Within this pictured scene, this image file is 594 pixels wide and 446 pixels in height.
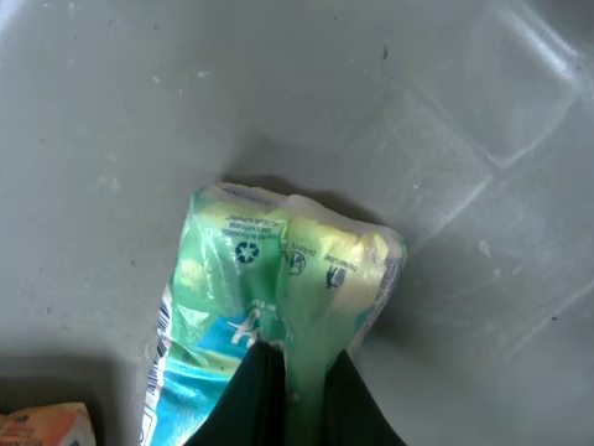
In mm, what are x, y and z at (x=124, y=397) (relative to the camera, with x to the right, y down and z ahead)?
(-52, 52, 119)

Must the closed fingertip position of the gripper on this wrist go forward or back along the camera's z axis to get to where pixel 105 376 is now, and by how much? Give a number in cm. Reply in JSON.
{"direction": "forward", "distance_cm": 2.4}

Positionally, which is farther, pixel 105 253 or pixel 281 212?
pixel 105 253

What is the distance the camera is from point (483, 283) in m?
0.104

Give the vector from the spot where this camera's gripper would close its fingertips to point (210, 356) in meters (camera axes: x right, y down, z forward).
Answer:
(-0.020, -0.002, 0.002)

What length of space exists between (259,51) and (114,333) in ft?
0.292

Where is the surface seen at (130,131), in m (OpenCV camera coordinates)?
(-0.045, -0.025, 0.109)

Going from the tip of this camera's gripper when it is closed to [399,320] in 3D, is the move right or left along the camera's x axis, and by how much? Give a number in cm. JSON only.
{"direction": "right", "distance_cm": 2.8}

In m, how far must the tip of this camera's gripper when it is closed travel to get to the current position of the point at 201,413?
0.026

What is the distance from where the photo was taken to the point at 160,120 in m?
0.107

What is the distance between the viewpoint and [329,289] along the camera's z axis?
8.8 cm

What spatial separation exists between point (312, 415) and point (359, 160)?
61 mm

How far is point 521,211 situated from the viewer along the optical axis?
3.95 inches

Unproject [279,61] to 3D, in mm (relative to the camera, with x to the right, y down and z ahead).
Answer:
(-5, -41, 102)

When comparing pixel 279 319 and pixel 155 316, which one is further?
pixel 155 316

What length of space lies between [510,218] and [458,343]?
3.5cm

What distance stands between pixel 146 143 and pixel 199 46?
1.14 inches

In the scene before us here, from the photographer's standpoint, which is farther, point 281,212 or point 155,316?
point 155,316

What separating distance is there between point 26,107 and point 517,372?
152 mm

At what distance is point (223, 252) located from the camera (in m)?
0.092

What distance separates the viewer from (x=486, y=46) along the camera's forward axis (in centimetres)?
9.6

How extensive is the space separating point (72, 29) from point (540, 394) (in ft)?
0.517

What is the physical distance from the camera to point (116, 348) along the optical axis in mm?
118

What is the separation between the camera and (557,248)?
0.100 m

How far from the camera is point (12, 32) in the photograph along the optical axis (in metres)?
0.107
